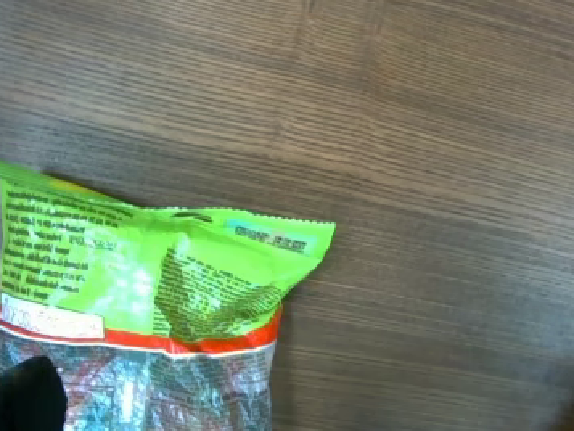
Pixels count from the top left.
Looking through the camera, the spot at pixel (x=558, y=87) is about 27.6 cm away.
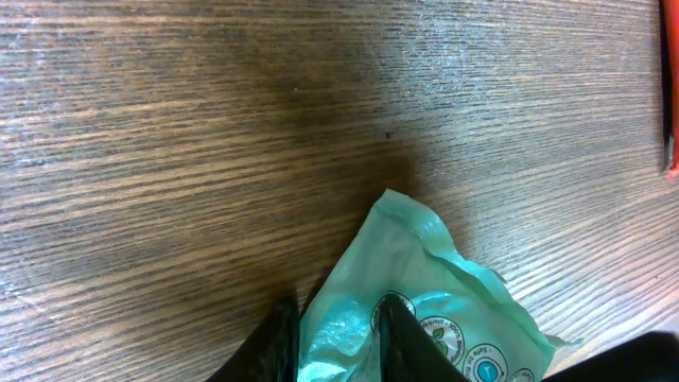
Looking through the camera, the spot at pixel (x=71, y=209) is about 6.5 cm away.
